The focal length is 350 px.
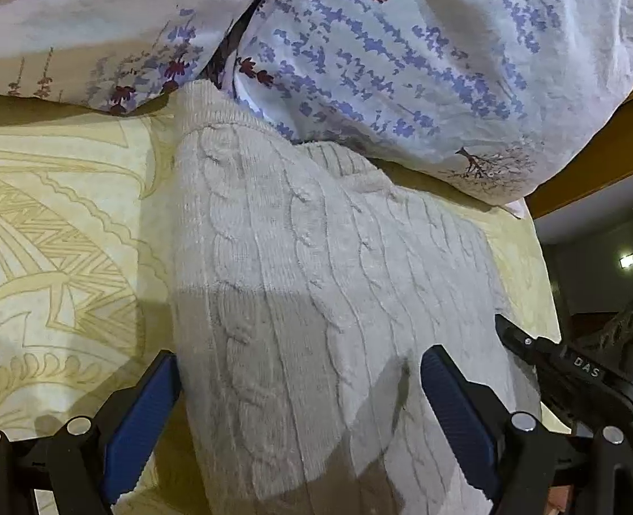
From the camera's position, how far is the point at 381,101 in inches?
6.52

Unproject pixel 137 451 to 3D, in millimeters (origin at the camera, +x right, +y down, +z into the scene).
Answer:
(-45, 50, 71)

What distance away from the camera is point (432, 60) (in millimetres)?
149

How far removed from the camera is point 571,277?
2.515 metres

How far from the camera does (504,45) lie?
142mm

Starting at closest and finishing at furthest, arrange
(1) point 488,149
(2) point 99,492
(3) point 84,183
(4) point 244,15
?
(2) point 99,492 < (3) point 84,183 < (4) point 244,15 < (1) point 488,149

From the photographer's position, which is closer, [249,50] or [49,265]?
[49,265]

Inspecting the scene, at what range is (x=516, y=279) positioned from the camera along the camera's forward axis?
0.366 metres

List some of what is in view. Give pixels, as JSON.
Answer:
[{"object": "cream cable-knit sweater", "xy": [304, 299]}]

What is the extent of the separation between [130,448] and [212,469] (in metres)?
0.032

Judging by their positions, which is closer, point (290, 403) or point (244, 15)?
point (290, 403)

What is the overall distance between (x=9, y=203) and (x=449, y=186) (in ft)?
1.086

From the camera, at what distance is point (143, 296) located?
0.124m

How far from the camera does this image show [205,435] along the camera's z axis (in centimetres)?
9.4

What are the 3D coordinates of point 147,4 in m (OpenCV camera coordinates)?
(-0.060, -0.092, 0.091)

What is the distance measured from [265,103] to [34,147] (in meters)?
0.111

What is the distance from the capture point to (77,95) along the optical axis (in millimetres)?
113

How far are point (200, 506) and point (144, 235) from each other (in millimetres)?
114
